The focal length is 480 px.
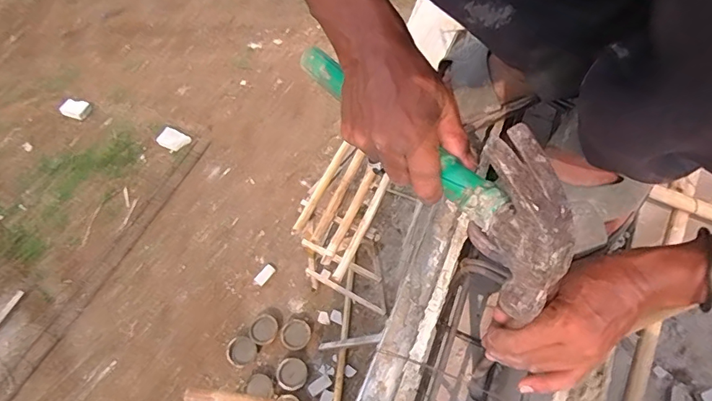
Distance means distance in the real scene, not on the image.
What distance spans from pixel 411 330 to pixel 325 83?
0.765 feet

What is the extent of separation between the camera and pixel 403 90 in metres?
0.341

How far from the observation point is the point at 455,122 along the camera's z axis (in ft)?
1.165

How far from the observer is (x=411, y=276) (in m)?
0.449

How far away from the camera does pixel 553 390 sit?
1.251 feet

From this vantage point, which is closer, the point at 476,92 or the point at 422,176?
the point at 422,176

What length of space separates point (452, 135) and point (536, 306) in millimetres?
134

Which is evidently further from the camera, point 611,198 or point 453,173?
point 611,198

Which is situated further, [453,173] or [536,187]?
[453,173]

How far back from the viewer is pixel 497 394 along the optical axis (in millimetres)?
546

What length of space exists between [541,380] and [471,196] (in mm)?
170

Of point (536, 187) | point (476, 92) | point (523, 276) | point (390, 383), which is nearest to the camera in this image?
point (536, 187)

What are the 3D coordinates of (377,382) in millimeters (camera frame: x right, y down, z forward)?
(19, 155, 410)

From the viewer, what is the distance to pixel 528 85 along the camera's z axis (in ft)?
1.624

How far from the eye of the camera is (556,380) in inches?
15.02

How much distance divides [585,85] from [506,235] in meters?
0.126

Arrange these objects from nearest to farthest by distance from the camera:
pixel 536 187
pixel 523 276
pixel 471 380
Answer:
pixel 536 187 → pixel 523 276 → pixel 471 380

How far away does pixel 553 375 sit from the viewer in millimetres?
383

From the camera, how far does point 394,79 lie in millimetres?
343

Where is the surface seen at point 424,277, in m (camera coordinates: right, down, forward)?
(0.064, 0.073, 0.457)

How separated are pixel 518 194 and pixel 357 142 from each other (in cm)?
13.1

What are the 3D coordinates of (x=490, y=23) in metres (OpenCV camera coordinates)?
(0.100, -0.132, 0.363)

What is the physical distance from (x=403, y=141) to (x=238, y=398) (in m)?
1.783
